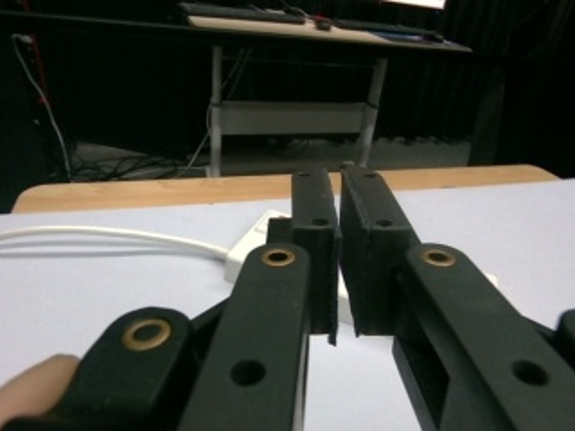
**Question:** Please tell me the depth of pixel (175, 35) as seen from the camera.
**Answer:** It's roughly 1.04 m from the lens.

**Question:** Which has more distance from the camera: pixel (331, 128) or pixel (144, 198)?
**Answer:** Pixel (331, 128) is deeper.

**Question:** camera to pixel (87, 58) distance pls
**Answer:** Looks like 1.77 m.

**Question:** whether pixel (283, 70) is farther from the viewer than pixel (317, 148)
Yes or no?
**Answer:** No

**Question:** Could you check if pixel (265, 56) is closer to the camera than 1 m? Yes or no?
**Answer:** No

